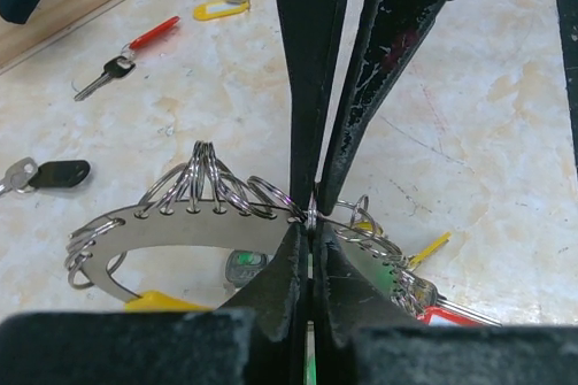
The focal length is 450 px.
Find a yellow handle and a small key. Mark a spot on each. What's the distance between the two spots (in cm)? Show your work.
Yellow handle: at (216, 9), depth ≈ 38.7 cm
Small key: at (20, 174), depth ≈ 30.2 cm
Gap across the image ≈ 18.4 cm
Depth gap = 38.7 - 30.2 = 8.5 cm
Distance = sqrt(gap across the image^2 + depth gap^2) = sqrt(18.4^2 + 8.5^2) = 20.3 cm
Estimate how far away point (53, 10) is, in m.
0.37
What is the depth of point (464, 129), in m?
0.29
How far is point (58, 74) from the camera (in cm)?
36.1
